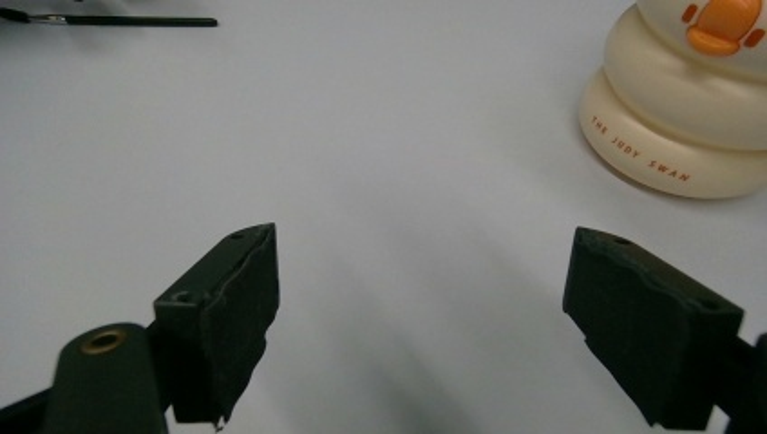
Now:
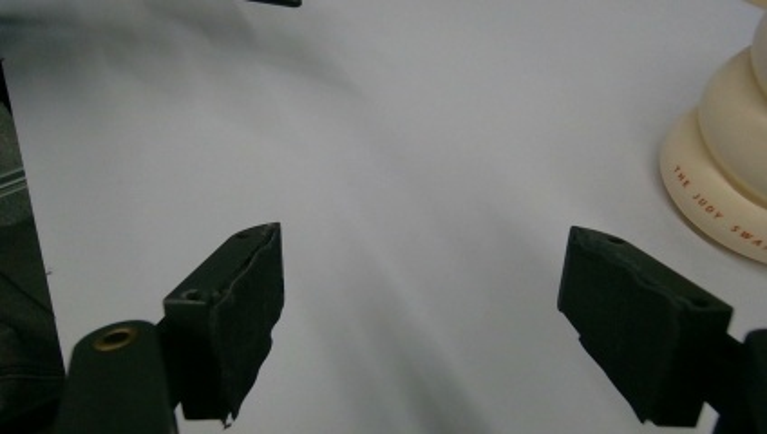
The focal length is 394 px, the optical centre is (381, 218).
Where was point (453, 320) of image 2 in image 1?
[400, 284]
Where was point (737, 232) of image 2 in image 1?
[654, 167]
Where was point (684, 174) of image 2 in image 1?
[601, 122]
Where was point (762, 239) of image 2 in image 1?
[675, 170]
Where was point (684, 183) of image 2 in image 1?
[603, 130]
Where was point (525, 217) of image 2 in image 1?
[462, 181]
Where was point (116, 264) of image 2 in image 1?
[23, 274]
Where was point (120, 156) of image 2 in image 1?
[29, 166]
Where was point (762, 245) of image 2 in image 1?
[676, 176]
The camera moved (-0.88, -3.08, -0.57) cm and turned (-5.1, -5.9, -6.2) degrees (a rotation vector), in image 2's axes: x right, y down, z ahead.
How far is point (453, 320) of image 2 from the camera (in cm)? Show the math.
Match in image 1: (400, 284)
Lens distortion: small
With the camera's turn undone = (400, 284) rotated by (5.1, 5.9, 6.2) degrees = (435, 253)
Shift in y = 253 - 320 = -67 px
Pixels from centre = 253 - 218 = 35 px
Depth = (focal length * move down - pixels from centre * move ahead) / shift = (394 * (-3.08) - 35 * (-0.57)) / (-67) = (-1213.52 - (-19.95)) / (-67) = -1193.57 / (-67) = 17.8 cm
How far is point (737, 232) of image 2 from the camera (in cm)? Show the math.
Match in image 1: (654, 167)
Lens distortion: small
With the camera's turn undone = (654, 167) rotated by (5.1, 5.9, 6.2) degrees = (730, 160)
Shift in y = 160 - 232 = -72 px
Pixels from centre = 160 - 218 = -58 px
Depth = (focal length * move down - pixels from centre * move ahead) / shift = (394 * (-3.08) - (-58) * (-0.57)) / (-72) = (-1213.52 - 33.06) / (-72) = -1246.58 / (-72) = 17.3 cm
